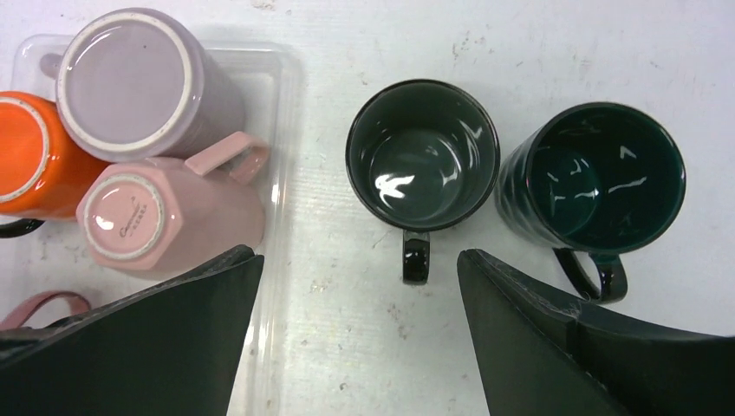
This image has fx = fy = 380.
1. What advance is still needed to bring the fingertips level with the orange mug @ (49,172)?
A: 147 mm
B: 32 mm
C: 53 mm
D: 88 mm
D
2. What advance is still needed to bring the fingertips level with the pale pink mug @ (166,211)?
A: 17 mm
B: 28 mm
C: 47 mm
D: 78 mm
C
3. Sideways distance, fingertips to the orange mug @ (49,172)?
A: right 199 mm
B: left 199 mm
B
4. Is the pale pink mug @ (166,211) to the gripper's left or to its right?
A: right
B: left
B
